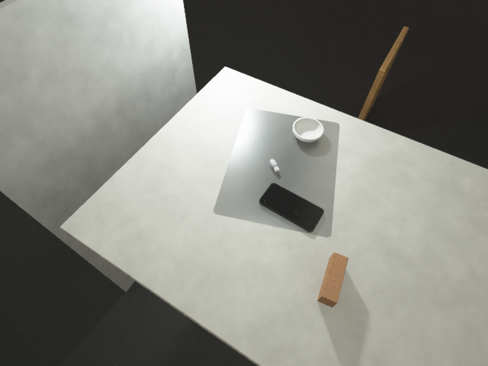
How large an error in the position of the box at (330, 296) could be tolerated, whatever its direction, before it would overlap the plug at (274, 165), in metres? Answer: 0.257 m
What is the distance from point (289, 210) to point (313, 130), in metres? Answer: 0.283 m
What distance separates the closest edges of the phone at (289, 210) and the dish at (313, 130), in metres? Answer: 0.160 m
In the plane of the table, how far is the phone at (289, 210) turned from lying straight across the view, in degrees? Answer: 34°
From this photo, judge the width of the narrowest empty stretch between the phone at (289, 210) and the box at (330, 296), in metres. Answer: 0.071 m
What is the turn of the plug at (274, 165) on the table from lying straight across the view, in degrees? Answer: 68°
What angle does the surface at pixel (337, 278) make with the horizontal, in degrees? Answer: 0°
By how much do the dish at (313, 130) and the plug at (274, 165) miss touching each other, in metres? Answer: 0.102 m
